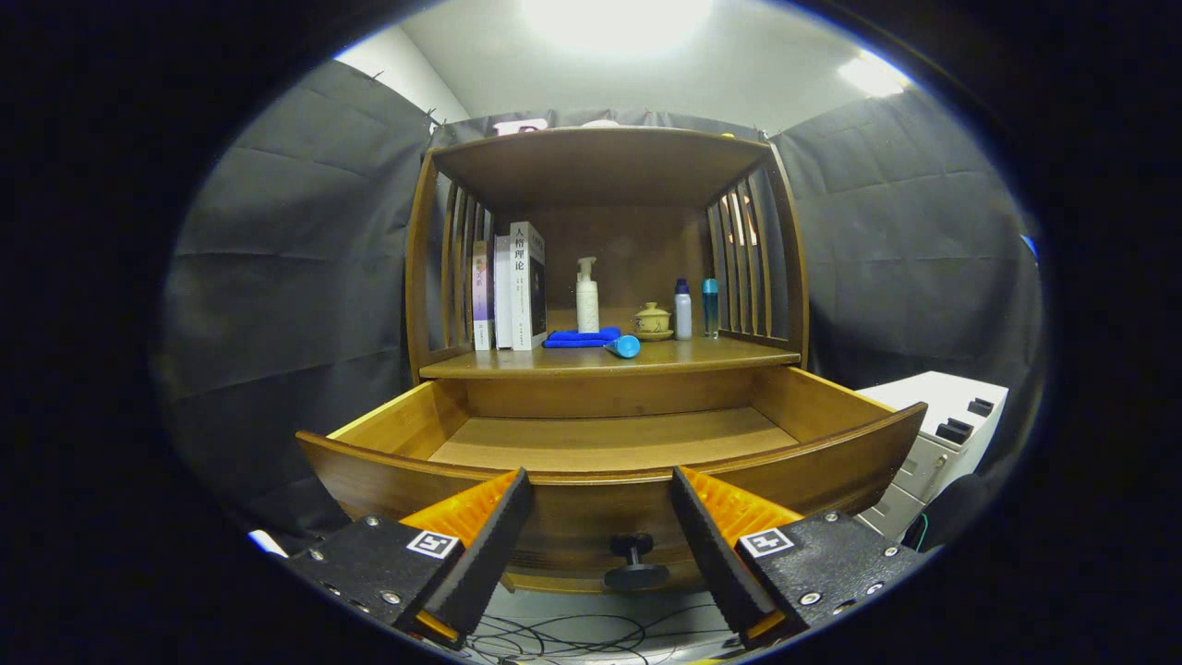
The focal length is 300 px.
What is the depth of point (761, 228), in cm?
43.3
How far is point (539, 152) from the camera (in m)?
0.38
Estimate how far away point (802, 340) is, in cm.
34.6
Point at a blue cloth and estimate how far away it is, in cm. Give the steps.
Location: (564, 338)
Edges: (544, 341), (620, 335)
Size in pixels = √((620 - 544)² + (341 - 335)²) = 76 px
Physical size ≈ 14.3 cm
Depth = focal length × physical size / size in pixels = 300 × 14.3 / 76 = 56.4 cm
